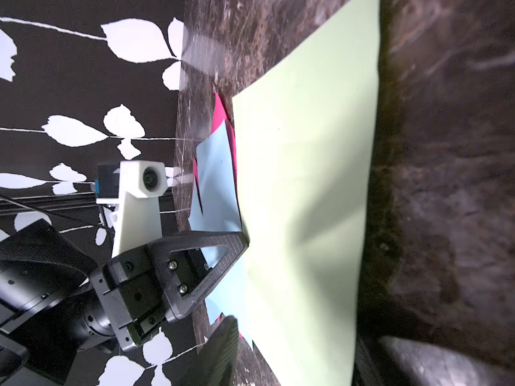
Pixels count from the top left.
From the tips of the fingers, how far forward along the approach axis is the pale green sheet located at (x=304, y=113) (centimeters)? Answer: Approximately 5.2 cm.
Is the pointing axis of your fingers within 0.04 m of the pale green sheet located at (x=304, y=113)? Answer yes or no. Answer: no
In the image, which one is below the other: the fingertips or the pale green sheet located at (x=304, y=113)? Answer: The fingertips.
